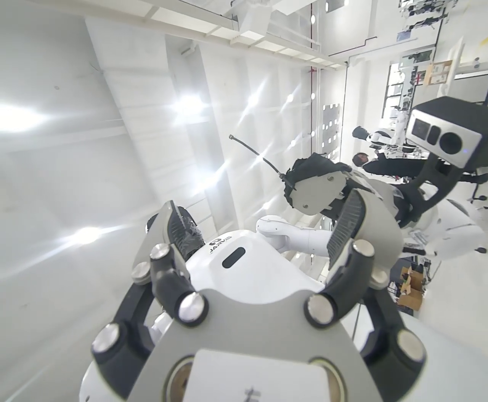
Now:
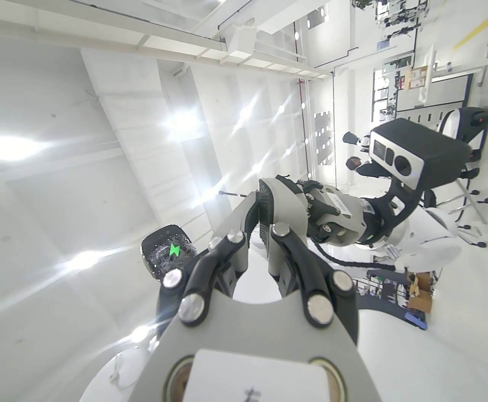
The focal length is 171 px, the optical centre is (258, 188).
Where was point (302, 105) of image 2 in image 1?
[312, 95]
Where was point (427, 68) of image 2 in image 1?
[452, 63]
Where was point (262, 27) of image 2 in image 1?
[277, 6]
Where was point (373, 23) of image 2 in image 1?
[395, 11]
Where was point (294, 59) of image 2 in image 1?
[308, 45]
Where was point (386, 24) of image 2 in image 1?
[410, 13]
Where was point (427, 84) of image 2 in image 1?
[449, 80]
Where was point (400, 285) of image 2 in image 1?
[392, 283]
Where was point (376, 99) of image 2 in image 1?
[388, 95]
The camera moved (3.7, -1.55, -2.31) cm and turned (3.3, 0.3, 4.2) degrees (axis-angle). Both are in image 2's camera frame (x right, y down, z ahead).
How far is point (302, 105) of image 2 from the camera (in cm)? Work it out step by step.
Same point in image 1: (312, 95)
Lens distortion: small
With the camera's turn undone = (312, 95) rotated by (-3.3, -0.3, -4.2) degrees = (303, 104)
Parallax in x = 303 − 302 = 1 px, too small to triangulate
Depth by eye ≈ 730.2 cm
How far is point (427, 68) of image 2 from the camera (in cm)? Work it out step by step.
Same point in image 1: (452, 63)
Lens distortion: small
With the camera's turn undone = (452, 63) rotated by (-3.3, -0.3, -4.2) degrees = (433, 65)
Parallax in x = 433 − 427 = 6 px, too small to triangulate
Depth by eye ≈ 190.3 cm
